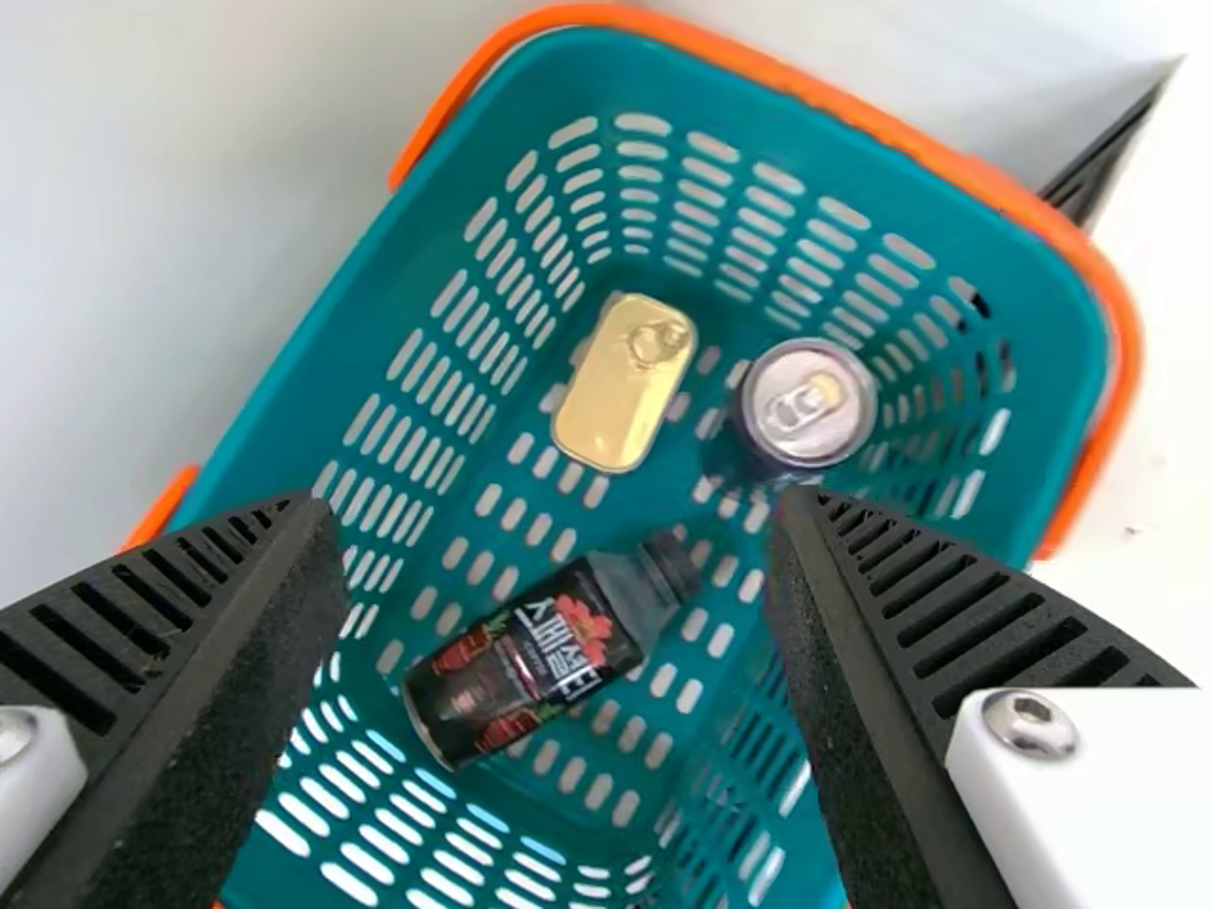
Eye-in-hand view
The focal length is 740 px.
The width across the bottle @ <588, 623> works out to six centimetres.
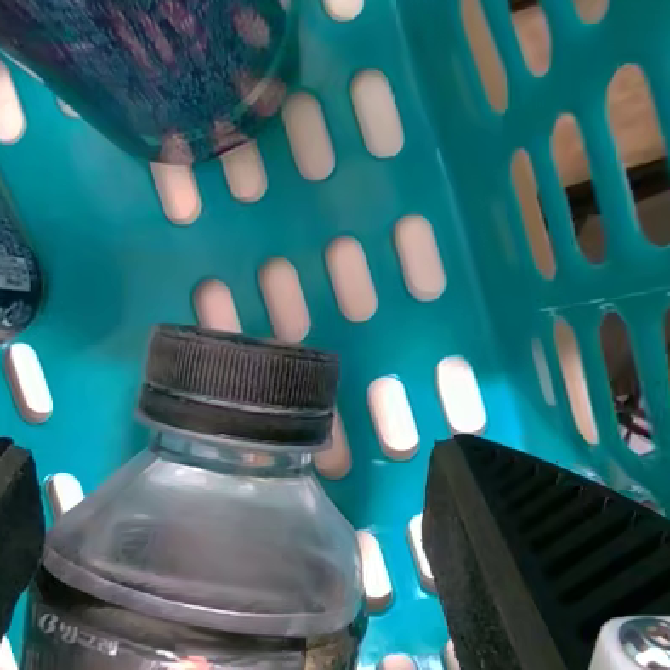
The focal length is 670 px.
The width across the black cap @ <221, 383> works out to two centimetres.
